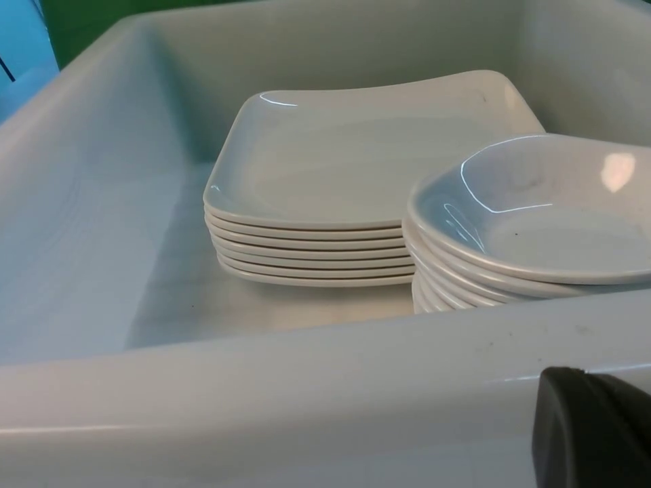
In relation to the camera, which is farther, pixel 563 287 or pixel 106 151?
pixel 106 151

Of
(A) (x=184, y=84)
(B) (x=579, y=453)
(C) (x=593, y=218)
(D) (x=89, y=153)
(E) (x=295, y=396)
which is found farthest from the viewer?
(A) (x=184, y=84)

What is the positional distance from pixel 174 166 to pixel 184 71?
9.5 cm

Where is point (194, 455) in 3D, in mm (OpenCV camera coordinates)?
(-27, 44, 127)

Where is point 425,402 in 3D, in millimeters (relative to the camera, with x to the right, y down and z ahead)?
(20, 32, 124)

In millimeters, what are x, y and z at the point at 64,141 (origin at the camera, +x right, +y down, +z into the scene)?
(-146, -58, 353)

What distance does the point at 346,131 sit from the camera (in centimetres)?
48.8

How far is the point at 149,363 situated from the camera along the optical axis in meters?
0.140

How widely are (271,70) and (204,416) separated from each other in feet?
1.589

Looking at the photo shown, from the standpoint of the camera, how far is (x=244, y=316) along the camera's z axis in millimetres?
380

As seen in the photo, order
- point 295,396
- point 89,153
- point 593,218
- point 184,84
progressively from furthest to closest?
1. point 184,84
2. point 89,153
3. point 593,218
4. point 295,396

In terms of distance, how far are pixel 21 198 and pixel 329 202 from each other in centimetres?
17.6

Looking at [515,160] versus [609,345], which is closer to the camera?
[609,345]

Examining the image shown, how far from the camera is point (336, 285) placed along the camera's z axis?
14.39 inches

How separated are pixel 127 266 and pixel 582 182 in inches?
10.96

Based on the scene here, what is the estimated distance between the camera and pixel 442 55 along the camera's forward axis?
56.3cm

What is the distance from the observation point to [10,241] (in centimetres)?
28.7

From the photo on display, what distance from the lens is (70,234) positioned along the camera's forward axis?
1.116 feet

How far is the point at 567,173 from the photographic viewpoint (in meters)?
0.290

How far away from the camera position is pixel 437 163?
430 millimetres

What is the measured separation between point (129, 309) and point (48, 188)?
0.097 meters

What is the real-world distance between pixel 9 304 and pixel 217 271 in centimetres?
16.3

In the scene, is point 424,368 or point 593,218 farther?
point 593,218
